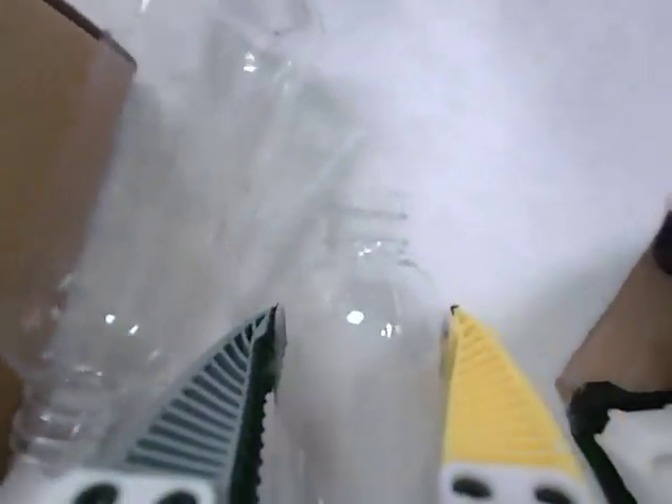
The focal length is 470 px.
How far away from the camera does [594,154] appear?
13.7 centimetres

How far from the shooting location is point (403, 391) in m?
0.14

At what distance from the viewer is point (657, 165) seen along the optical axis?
13.6cm

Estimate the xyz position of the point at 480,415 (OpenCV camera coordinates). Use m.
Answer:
(0.028, 0.032, 0.092)

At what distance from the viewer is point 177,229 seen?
0.480 ft

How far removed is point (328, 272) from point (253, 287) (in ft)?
0.08

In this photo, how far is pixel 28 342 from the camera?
15.1 cm

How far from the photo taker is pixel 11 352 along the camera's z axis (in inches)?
5.86

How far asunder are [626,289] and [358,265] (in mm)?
77

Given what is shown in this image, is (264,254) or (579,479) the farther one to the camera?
(264,254)

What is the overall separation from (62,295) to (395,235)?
108 mm

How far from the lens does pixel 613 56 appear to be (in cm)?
13.7

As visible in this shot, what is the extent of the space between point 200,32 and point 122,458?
0.398 feet

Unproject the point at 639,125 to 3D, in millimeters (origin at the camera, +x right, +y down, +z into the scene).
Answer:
(87, -36, 136)

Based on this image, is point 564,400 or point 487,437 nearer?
point 487,437

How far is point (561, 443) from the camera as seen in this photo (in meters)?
0.09
